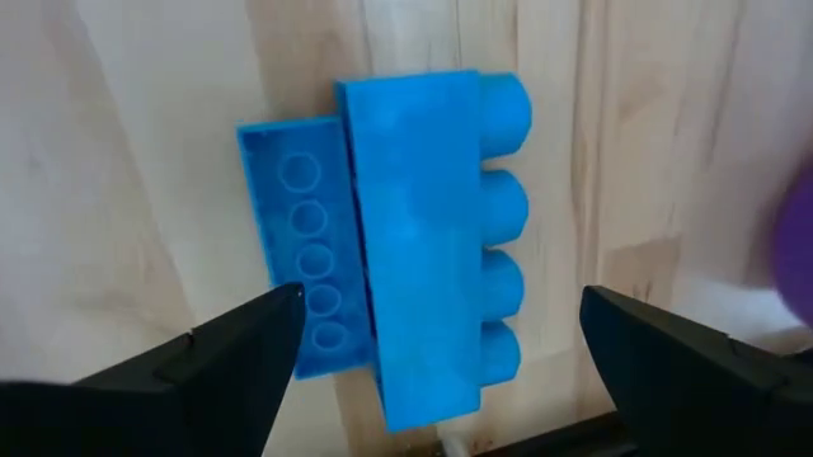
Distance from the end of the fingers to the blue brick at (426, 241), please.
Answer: I'd put it at 2.5 centimeters.
